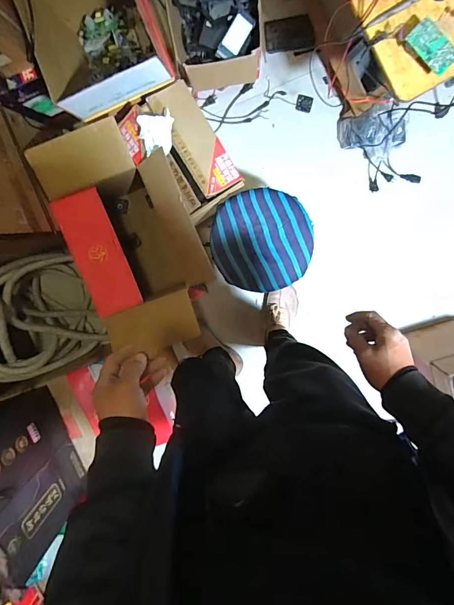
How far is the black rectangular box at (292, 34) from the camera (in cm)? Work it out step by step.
Opposite edges: (263, 34), (314, 34)
Real span ≈ 16.7 cm
Apparent span = 314 - 263 = 51 px
Focal length ≈ 360 px
Distance = focal length · real span / apparent span = 360 · 16.7 / 51 = 117.9 cm
